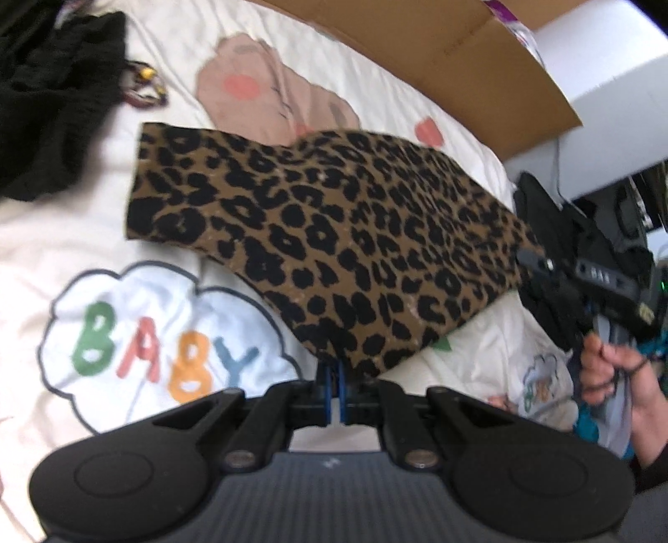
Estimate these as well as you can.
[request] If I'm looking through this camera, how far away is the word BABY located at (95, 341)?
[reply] 14.5cm.
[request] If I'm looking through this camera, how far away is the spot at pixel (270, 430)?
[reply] 6.9cm.
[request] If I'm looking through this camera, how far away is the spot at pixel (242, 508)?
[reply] 4.2cm.
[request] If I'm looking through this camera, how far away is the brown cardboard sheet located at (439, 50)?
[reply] 34.7cm.
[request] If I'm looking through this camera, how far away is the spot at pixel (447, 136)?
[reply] 42.3cm.
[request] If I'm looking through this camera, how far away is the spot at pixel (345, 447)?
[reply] 20.4cm.
